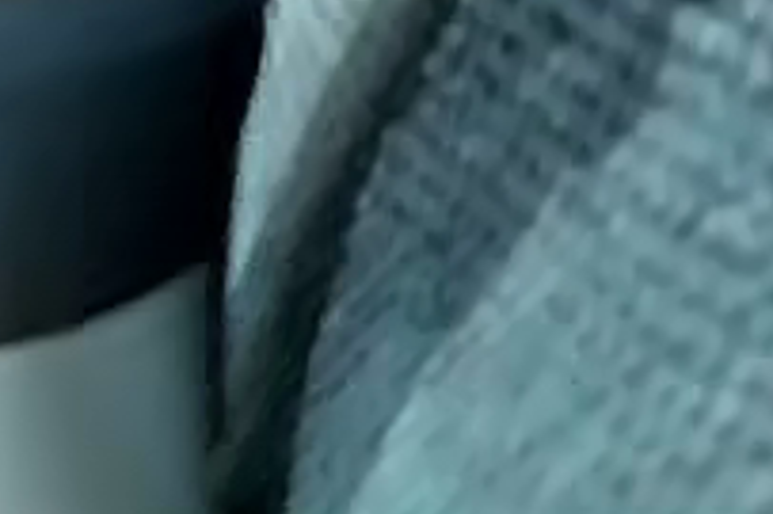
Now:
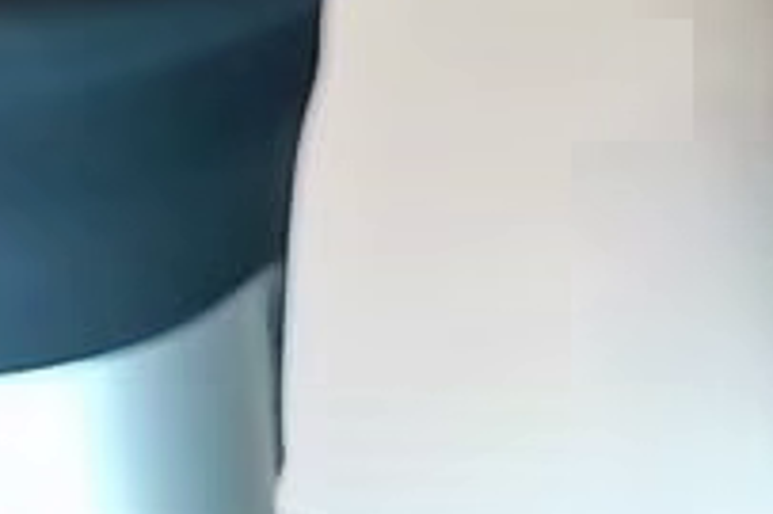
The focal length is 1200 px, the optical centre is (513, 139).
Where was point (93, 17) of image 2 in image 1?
on the gripper
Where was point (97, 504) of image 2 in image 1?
on the gripper
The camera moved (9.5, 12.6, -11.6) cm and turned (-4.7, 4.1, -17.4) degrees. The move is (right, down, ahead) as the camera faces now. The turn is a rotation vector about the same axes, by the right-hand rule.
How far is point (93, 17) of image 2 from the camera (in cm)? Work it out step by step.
Same point in image 1: it moves with the camera, so can't triangulate
Depth by eye ≈ 5.0 cm
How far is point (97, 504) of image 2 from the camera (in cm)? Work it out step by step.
Same point in image 1: it moves with the camera, so can't triangulate
Depth by eye ≈ 7.1 cm
